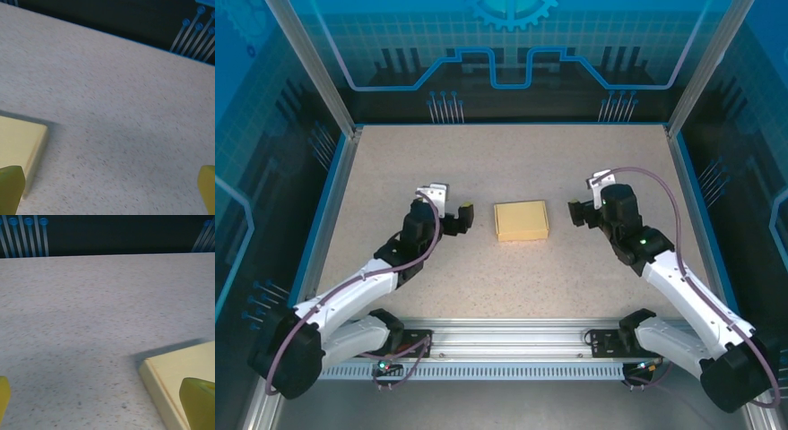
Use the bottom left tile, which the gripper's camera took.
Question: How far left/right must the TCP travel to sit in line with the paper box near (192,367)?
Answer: It's 144 mm to the right.

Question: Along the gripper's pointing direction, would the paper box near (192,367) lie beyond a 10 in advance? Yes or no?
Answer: No.

